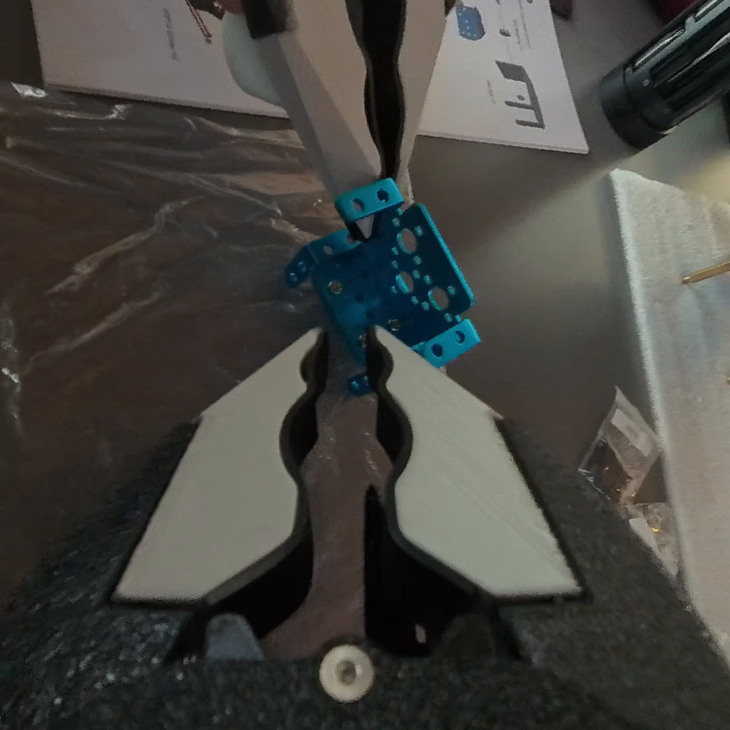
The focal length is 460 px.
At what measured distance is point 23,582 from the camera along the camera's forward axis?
0.126 metres

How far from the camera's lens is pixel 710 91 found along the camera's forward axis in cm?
28.4

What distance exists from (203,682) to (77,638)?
0.020 meters

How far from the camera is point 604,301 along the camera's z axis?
0.273m

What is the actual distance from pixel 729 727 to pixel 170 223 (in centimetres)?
18.6

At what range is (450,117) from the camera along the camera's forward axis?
0.248m

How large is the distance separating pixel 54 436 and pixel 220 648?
4.47 inches

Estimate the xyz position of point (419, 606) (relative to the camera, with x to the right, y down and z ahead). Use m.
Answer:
(0.008, 0.038, 0.072)

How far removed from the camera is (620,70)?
307 millimetres

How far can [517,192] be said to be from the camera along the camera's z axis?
25.9cm

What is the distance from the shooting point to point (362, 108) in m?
0.132

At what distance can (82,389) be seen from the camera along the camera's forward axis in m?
0.144

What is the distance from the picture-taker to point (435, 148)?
238mm

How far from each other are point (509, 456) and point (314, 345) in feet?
0.190

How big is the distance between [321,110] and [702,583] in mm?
295

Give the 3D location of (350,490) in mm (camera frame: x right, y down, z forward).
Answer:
(-6, 49, 176)

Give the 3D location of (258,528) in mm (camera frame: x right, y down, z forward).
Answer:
(-17, 26, 71)

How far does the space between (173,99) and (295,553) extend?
0.600 feet
